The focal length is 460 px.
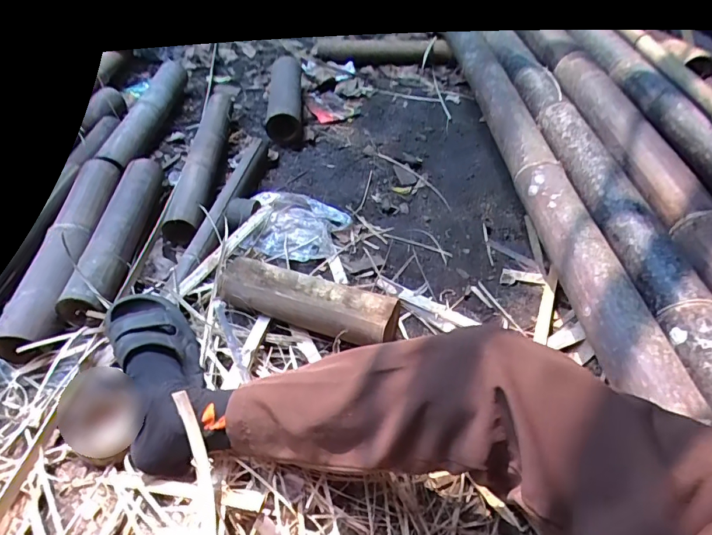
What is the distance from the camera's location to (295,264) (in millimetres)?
863

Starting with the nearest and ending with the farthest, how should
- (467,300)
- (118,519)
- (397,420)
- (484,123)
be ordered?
(397,420) < (118,519) < (467,300) < (484,123)

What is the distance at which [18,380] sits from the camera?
68.0 centimetres

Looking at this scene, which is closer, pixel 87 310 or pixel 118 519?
pixel 118 519

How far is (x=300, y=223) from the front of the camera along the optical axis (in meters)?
0.927

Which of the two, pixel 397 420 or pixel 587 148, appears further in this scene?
pixel 587 148

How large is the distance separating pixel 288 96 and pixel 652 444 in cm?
106.7

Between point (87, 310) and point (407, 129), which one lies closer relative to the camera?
point (87, 310)

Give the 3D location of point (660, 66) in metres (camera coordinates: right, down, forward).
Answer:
(0.668, -0.439, 1.011)

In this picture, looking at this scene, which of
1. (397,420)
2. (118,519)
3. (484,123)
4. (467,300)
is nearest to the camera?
(397,420)

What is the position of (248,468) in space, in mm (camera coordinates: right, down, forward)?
(-132, 247, 568)

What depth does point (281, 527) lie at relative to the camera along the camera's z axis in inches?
21.20

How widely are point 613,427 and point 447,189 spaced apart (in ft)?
2.322

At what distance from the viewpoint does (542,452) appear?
1.240 ft

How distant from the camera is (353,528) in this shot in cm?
54.9

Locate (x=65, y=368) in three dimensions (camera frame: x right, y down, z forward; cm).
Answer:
(-43.0, 15.0, 68.3)

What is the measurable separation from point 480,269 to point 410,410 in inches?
18.94

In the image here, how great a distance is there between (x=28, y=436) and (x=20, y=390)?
0.077 metres

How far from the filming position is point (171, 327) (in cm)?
68.7

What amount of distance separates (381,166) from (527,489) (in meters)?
0.819

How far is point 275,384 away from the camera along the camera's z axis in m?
0.523

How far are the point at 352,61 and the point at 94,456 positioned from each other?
1.176m

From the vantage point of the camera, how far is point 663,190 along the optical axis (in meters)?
0.786
